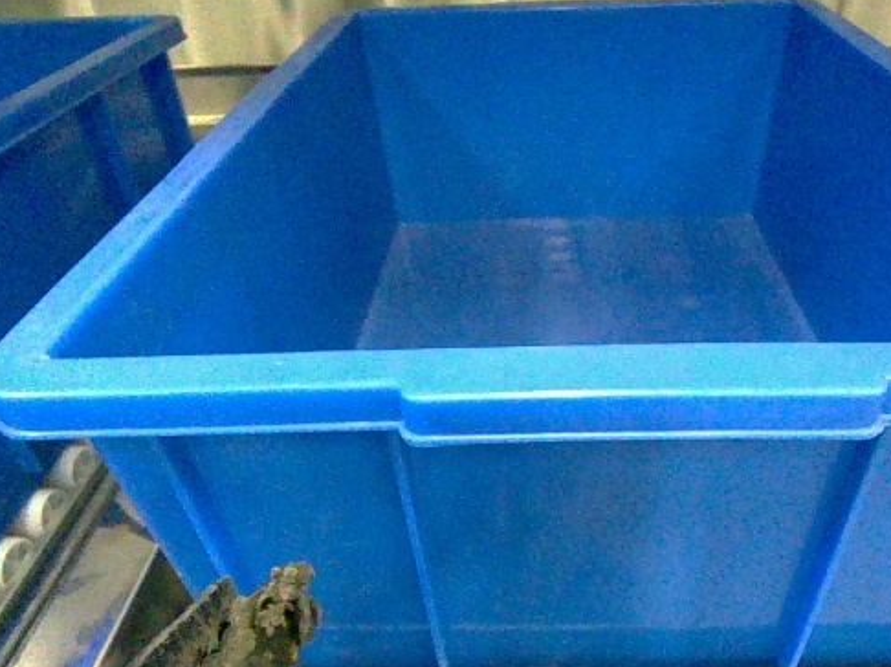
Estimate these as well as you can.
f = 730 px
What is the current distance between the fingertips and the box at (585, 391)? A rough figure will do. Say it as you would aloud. three inches
